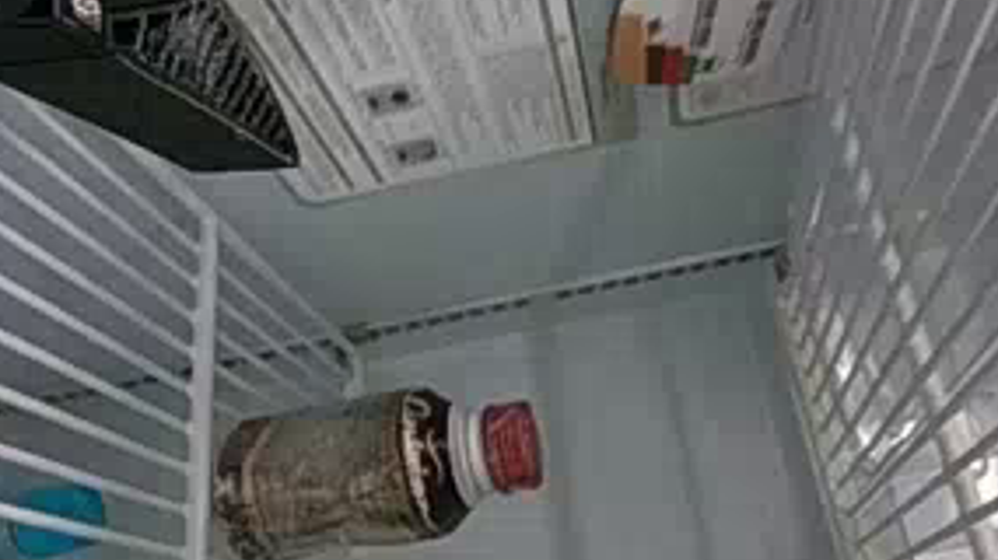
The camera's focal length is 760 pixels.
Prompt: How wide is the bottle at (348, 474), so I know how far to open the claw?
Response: Approx. 5.9 centimeters

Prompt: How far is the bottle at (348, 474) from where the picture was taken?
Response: Approx. 29.2 centimeters

